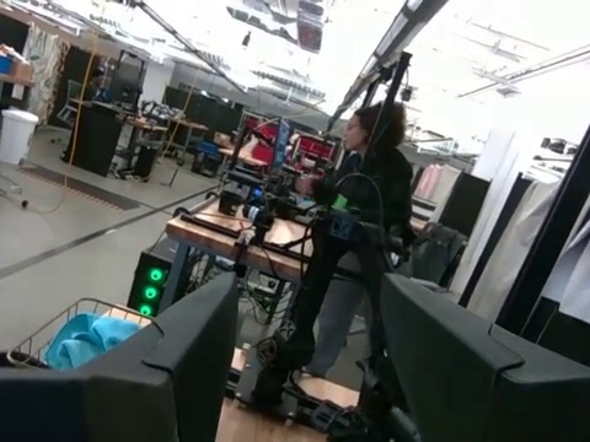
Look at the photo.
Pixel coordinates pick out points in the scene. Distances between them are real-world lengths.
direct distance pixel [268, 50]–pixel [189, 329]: 595.8cm
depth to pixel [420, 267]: 337.4cm
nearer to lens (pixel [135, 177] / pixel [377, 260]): pixel [377, 260]
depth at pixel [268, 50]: 552.1cm
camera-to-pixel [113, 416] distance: 4.0cm
